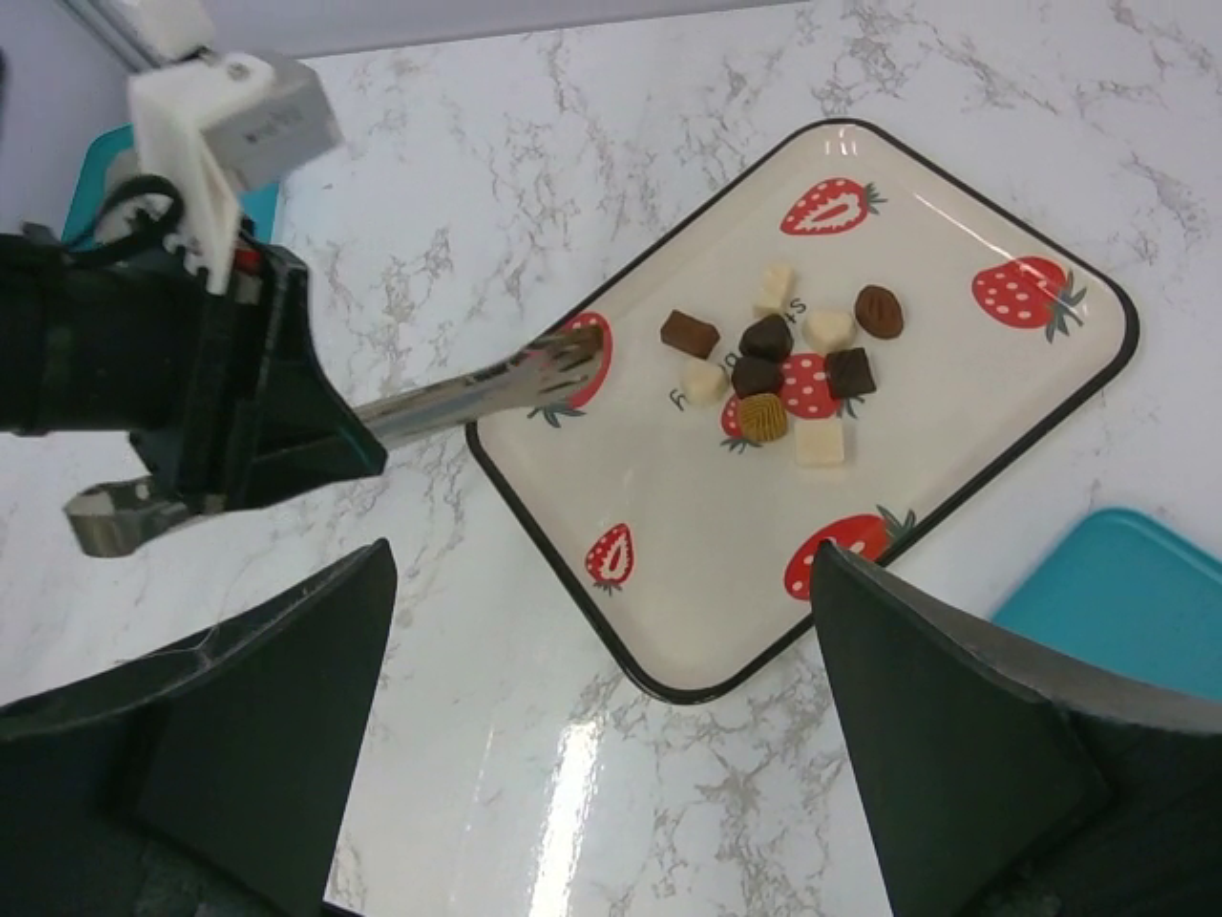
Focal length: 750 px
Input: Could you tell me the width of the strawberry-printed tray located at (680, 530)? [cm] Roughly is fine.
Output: 35
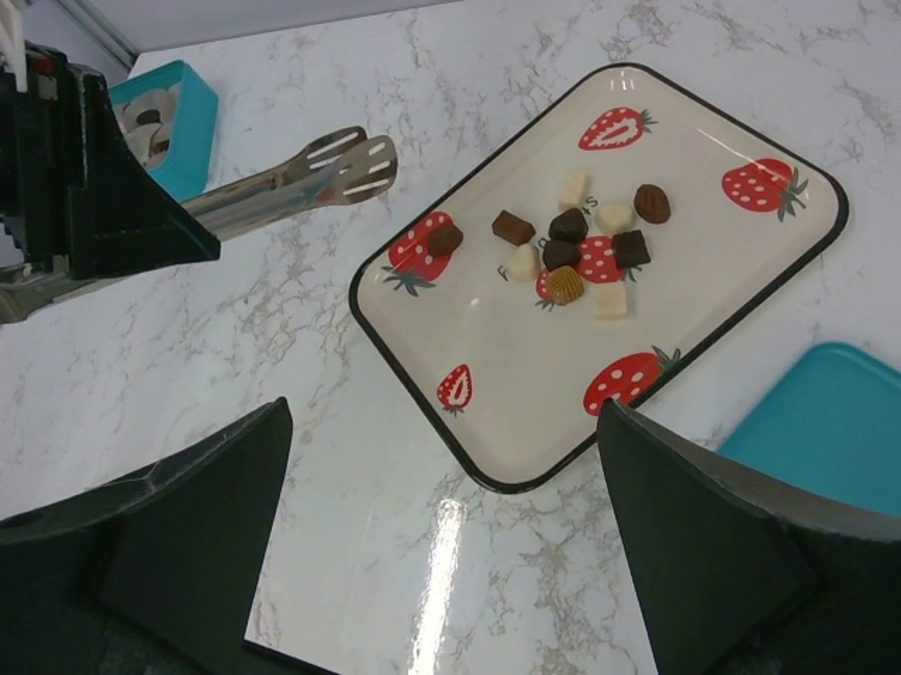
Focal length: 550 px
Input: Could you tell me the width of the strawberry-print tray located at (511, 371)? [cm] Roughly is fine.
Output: 36
